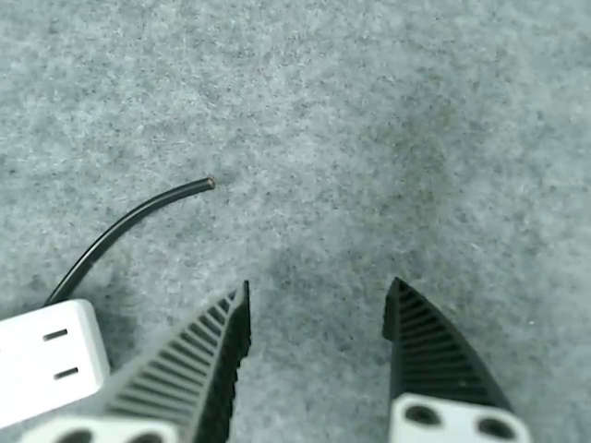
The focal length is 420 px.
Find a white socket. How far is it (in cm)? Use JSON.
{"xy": [42, 360], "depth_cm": 11.3}
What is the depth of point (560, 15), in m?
0.158
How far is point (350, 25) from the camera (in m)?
0.152
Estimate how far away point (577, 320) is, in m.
0.143
